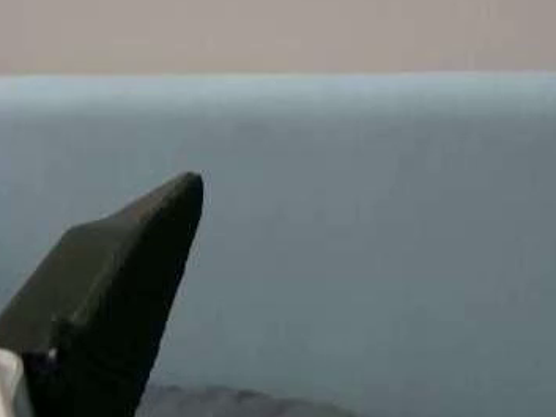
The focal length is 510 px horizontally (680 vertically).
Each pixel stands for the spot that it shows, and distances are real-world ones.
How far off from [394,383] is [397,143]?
0.831 feet

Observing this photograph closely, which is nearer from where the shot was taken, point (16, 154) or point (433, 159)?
point (433, 159)

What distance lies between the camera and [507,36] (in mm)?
666

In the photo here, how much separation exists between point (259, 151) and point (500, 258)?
0.346 meters

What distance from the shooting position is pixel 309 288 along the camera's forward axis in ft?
2.416

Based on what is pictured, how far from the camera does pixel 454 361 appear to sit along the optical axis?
0.672 m

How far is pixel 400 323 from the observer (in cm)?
69.4

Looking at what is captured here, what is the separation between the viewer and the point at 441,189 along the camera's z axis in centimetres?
64.4

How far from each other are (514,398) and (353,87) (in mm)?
380

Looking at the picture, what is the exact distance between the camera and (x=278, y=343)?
2.523 feet

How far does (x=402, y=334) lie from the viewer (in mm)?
695

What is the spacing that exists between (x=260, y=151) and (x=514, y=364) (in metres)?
0.408

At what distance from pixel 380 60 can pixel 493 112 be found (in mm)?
195

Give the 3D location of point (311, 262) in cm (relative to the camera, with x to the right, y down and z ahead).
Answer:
(4.9, 5.7, 73.0)

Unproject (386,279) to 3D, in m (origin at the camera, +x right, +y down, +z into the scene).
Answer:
(0.150, 0.073, 0.691)

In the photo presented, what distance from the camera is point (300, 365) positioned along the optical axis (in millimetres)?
762

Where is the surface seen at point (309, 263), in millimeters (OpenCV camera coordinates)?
(47, 58, 731)

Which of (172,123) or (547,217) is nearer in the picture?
(547,217)

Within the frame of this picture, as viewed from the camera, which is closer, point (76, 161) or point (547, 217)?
point (547, 217)

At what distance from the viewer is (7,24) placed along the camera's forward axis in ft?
3.264

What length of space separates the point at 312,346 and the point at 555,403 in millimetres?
337
